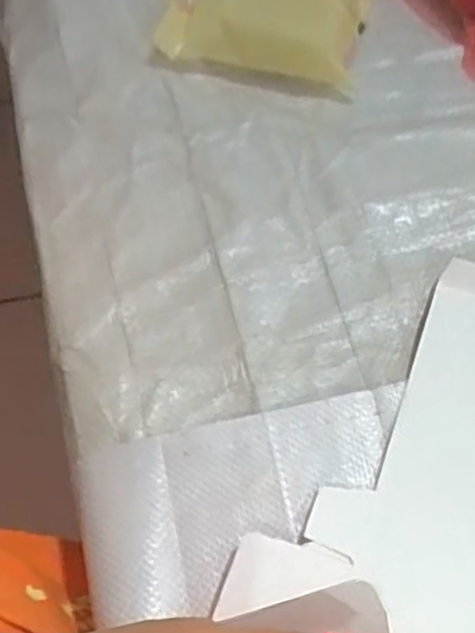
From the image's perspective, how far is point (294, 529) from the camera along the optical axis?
1.196 feet

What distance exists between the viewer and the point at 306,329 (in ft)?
1.378

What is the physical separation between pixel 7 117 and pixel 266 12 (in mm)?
948

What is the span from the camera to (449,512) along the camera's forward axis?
0.355 meters

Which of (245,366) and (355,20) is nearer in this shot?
(245,366)

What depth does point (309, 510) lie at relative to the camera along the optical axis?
36.2 centimetres

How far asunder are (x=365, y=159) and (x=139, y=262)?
148mm

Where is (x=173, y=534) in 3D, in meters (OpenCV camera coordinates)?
(-0.033, 0.110, 0.371)

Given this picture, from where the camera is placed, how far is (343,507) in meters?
0.362

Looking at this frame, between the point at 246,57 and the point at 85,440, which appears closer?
the point at 85,440

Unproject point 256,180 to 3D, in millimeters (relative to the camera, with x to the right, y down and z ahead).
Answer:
(13, -79, 466)

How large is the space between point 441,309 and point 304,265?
0.084 meters

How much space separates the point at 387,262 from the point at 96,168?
185 millimetres

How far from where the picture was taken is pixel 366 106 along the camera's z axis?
0.489 metres

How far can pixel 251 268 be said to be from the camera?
1.439 ft

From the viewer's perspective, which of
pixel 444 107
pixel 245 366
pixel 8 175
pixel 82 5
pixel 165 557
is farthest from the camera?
pixel 8 175

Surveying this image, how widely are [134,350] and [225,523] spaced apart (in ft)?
0.371

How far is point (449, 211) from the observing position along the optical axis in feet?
1.453

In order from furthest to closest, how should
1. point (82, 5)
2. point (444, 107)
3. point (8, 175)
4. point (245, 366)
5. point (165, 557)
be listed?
point (8, 175) → point (82, 5) → point (444, 107) → point (245, 366) → point (165, 557)

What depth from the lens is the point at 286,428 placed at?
0.388 meters

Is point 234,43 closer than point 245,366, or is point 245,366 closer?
point 245,366

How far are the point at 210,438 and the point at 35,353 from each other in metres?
0.930

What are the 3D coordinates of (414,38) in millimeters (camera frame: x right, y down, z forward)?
(115, -175, 500)
